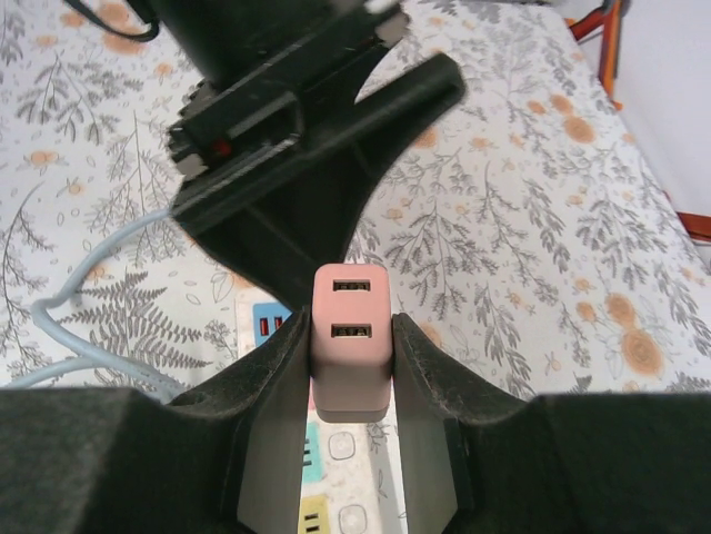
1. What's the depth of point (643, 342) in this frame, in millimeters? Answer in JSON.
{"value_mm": 394}
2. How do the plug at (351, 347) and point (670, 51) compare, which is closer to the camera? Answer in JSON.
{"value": "plug at (351, 347)"}
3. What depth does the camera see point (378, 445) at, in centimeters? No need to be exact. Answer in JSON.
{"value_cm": 31}
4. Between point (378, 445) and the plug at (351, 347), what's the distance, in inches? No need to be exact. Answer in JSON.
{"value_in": 8}
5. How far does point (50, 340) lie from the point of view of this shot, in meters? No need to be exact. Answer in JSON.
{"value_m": 0.30}
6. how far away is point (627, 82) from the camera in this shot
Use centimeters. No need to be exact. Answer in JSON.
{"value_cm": 56}
